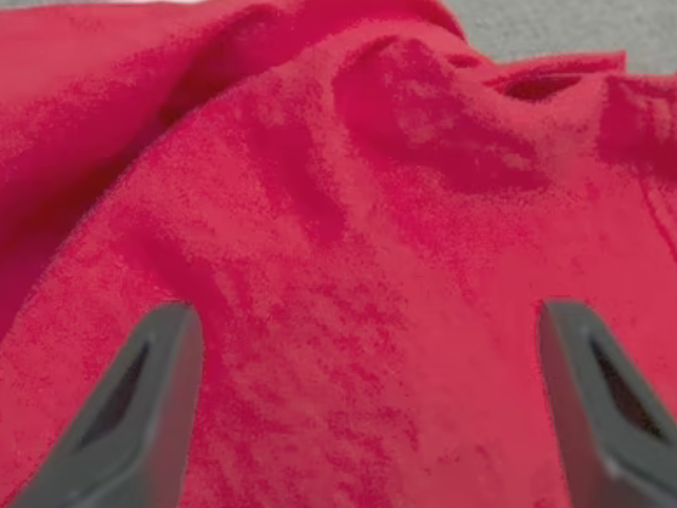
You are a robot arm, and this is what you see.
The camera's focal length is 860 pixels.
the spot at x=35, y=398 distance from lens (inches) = 5.5
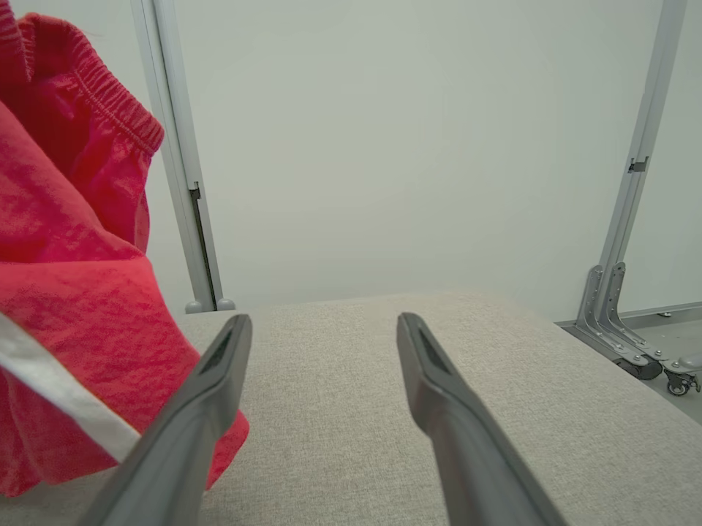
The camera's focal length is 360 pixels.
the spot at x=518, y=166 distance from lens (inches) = 32.8
